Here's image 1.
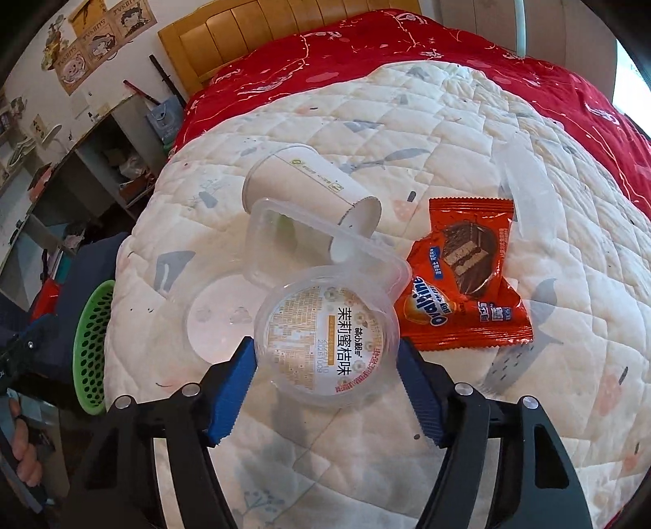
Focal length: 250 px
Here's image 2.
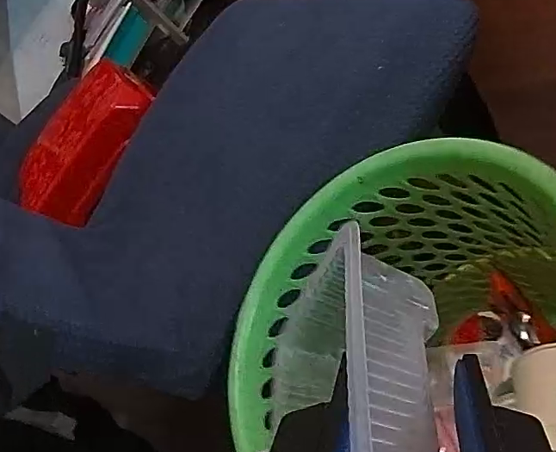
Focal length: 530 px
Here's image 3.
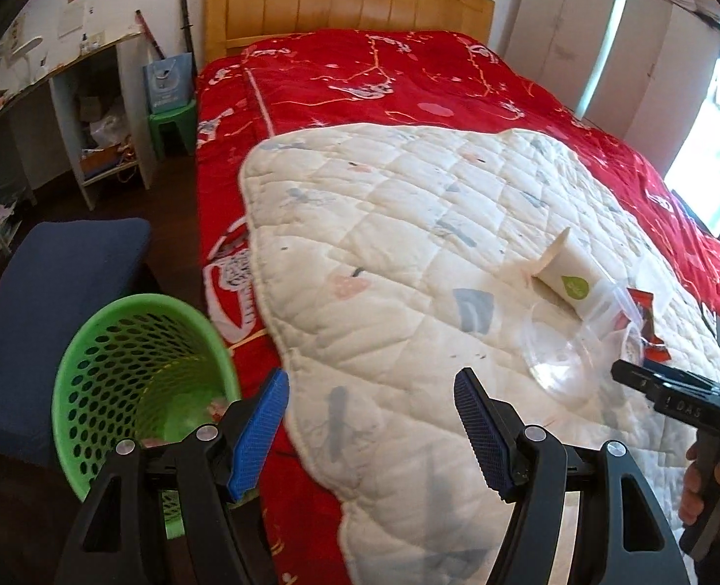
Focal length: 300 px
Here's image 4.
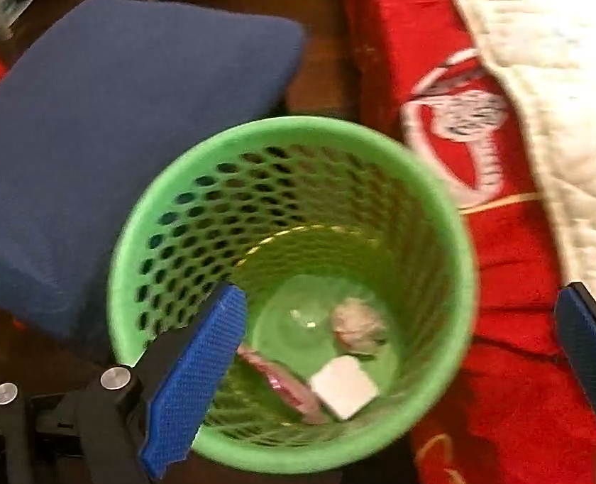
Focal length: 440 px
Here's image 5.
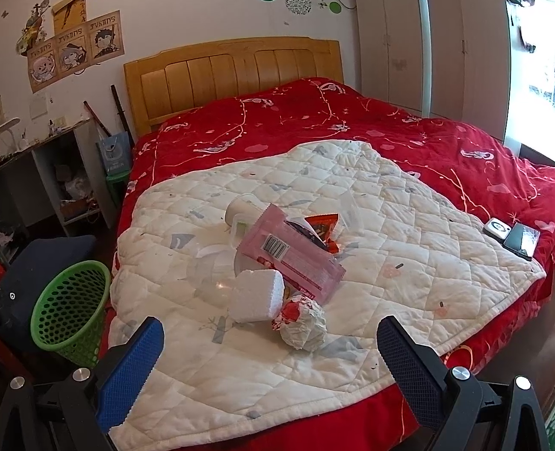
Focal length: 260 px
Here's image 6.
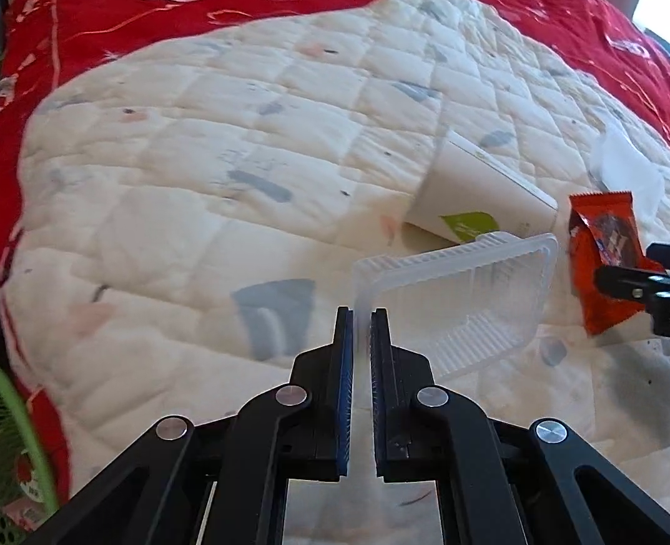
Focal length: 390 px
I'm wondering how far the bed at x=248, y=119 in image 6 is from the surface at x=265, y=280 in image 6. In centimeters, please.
About 15.4 centimetres

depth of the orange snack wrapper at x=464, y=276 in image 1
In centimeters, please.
About 12.7 centimetres

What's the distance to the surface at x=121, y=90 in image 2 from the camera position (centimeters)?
About 77.7 centimetres

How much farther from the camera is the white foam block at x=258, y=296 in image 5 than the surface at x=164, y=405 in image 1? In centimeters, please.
22.0 centimetres

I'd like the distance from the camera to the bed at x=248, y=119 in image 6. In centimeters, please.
About 28.1 centimetres

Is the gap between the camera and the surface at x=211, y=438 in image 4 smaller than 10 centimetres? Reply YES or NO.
NO

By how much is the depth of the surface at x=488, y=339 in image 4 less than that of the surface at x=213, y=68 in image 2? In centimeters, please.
37.8 centimetres

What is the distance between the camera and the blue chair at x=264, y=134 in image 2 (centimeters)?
About 49.1 centimetres

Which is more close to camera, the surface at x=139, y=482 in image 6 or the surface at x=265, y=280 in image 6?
The surface at x=139, y=482 in image 6

